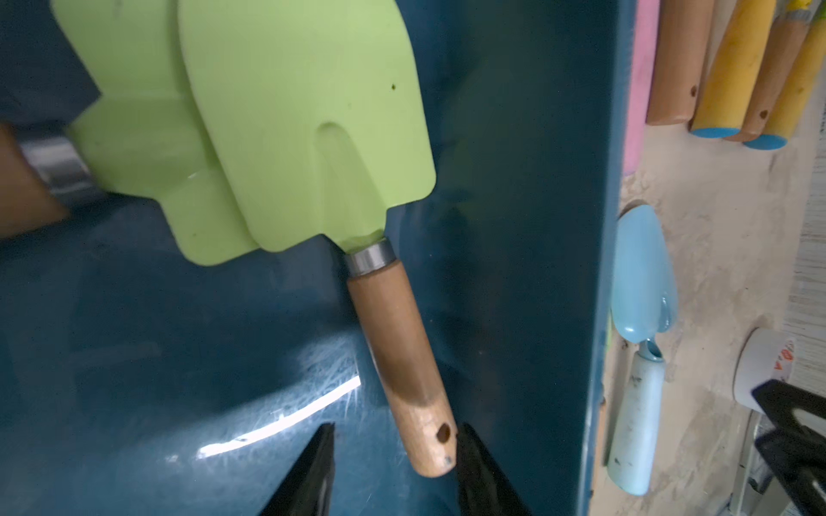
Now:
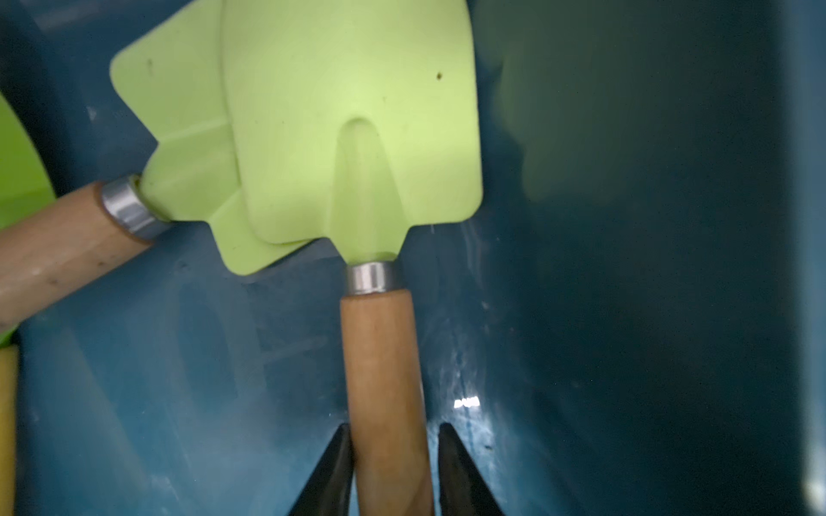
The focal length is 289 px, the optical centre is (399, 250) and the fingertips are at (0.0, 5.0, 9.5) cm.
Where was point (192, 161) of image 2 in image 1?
[147, 129]
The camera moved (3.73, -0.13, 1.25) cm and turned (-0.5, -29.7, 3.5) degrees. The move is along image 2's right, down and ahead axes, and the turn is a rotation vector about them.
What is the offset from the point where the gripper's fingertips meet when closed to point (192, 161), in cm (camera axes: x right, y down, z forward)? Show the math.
In image 1: (147, 129)
Lens distortion: small
Corrected for the turn = (147, 129) rotated by (0.5, 29.7, -3.5) degrees = (336, 163)
Parallax in x = 336 - 192 = 144 px
Pixels from centre = 336 - 399 = -63 px
Depth = (focal length · move right - pixels from centre · move ahead) / parallax = (289 · 3.73 - (-63) · 1.25) / 144 = (1077.97 - (-78.75)) / 144 = 1156.72 / 144 = 8.0 cm
Right of the camera ≈ -5.8 cm
Down from the camera ≈ -2.3 cm
From the fingertips = (right, down, depth) - fingertips = (-5.8, -2.3, 8.0) - (0.0, 5.0, 9.5) = (-5.8, -7.3, -1.5) cm
Would the fingertips close on that exact spot? no
